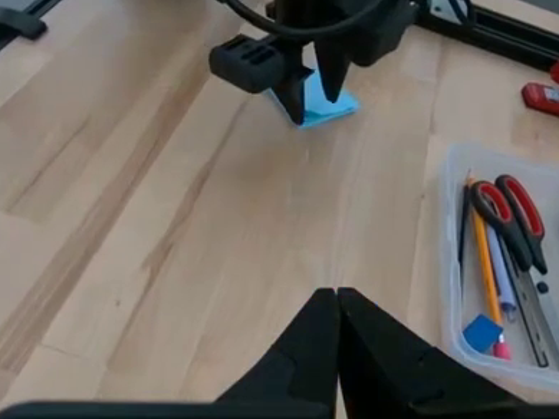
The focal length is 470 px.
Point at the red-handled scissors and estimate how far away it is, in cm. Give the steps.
Pixel: (505, 204)
Endpoints: (488, 183), (544, 258)
Apparent size = √((544 − 488)² + (258 − 183)²) = 94 px
Actual size ≈ 8.0 cm
Depth = focal length × actual size ÷ apparent size = 470 × 8.0 ÷ 94 = 40.0 cm
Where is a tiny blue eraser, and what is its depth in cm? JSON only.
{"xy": [482, 332], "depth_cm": 34.1}
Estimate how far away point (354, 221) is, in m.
0.400
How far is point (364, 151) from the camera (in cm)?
45.3
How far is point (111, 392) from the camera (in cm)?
28.3
